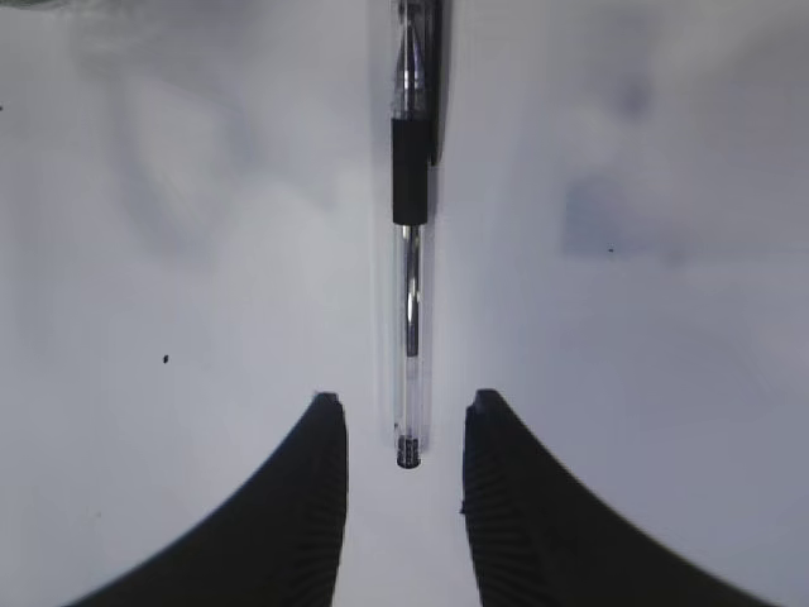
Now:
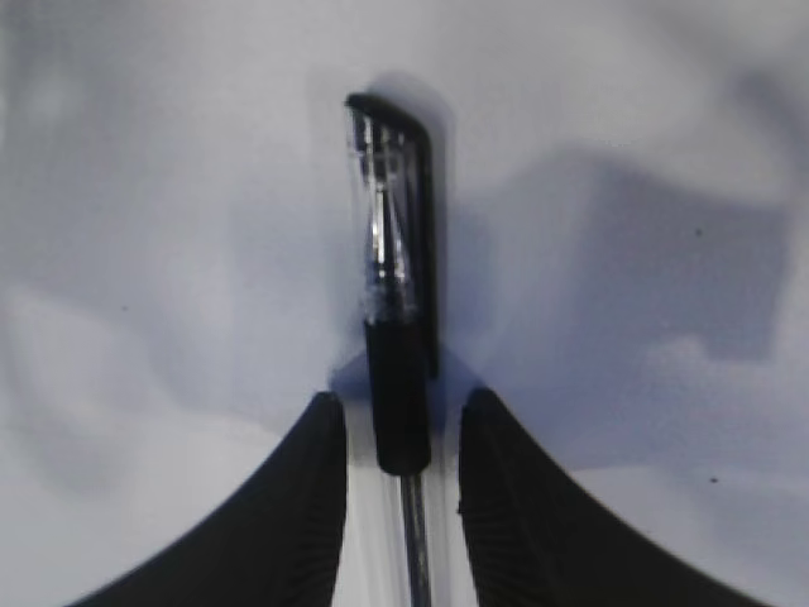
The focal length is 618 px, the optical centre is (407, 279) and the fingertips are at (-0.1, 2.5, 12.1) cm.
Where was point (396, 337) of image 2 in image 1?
[411, 125]
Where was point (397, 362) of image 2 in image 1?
[411, 143]
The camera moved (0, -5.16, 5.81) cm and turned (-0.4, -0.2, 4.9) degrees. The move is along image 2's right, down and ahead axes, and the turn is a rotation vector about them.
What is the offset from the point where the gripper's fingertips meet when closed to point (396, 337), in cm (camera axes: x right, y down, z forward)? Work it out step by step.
Match in image 1: (411, 125)
Lens distortion: small
Without the rotation = (411, 125) rotated by (0.4, 0.2, -4.9) degrees = (400, 121)
Disparity in y = 121 - 337 = -216 px
Pixels from centre = 121 - 279 = -158 px
Depth = (focal length * move down - pixels from centre * move ahead) / disparity = (618 * (-5.16) - (-158) * 5.81) / (-216) = (-3188.88 - (-917.98)) / (-216) = -2270.9 / (-216) = 10.5 cm
Right of the camera = (x - centre x) * depth / focal length = (396 - 407) * 10.5 / 618 = -0.2 cm
Down from the camera = (y - centre y) * depth / focal length = (337 - 279) * 10.5 / 618 = 1.0 cm
Offset = (right, down, depth) - fingertips = (-0.2, 1.0, 10.5) - (-0.1, 2.5, 12.1) = (-0.1, -1.5, -1.6) cm
Would closing now pinch that exact spot? no
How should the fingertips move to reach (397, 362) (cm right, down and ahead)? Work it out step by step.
Match in image 1: (411, 143)
Lens distortion: small
Without the rotation = (411, 143) rotated by (0.4, 0.2, -4.9) degrees = (401, 139)
Disparity in y = 139 - 362 = -223 px
Pixels from centre = 139 - 279 = -140 px
Depth = (focal length * move down - pixels from centre * move ahead) / disparity = (618 * (-5.16) - (-140) * 5.81) / (-223) = (-3188.88 - (-813.4)) / (-223) = -2375.48 / (-223) = 10.7 cm
Right of the camera = (x - centre x) * depth / focal length = (397 - 407) * 10.7 / 618 = -0.2 cm
Down from the camera = (y - centre y) * depth / focal length = (362 - 279) * 10.7 / 618 = 1.4 cm
Offset = (right, down, depth) - fingertips = (-0.2, 1.4, 10.7) - (-0.1, 2.5, 12.1) = (-0.1, -1.1, -1.4) cm
Would closing now pinch that exact spot? maybe
